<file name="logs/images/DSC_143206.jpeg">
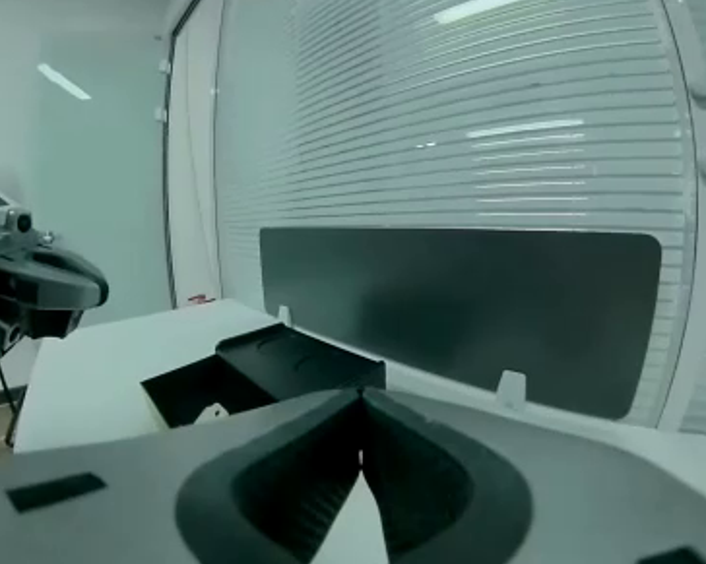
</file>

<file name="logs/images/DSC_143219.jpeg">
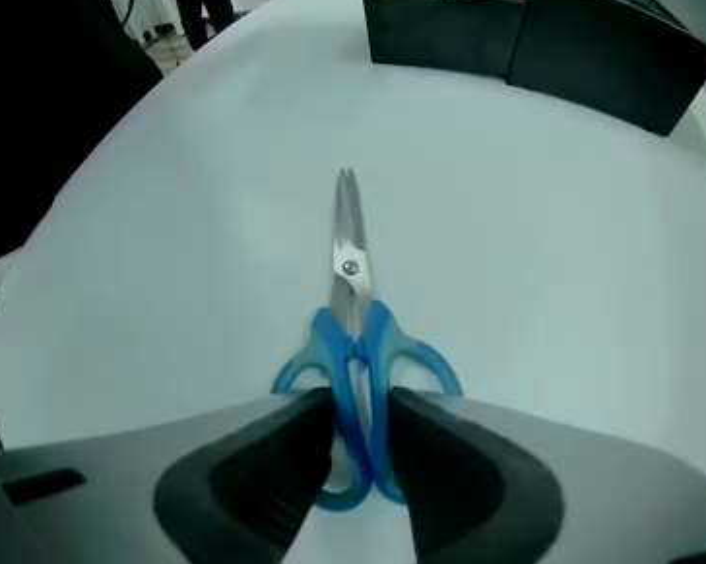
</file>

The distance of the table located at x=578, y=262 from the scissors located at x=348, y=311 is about 0.114 meters.
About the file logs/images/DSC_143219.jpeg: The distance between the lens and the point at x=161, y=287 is 0.143 meters.
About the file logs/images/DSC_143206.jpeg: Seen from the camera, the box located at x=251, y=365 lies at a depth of 0.413 meters.
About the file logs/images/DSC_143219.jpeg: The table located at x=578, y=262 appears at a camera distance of 0.121 meters.
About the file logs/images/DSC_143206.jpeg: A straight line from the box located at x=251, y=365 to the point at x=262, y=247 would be 0.415 meters long.
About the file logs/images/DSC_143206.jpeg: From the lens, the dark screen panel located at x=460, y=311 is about 0.415 meters away.
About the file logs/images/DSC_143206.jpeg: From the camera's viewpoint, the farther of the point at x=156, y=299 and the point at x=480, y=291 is the point at x=156, y=299.
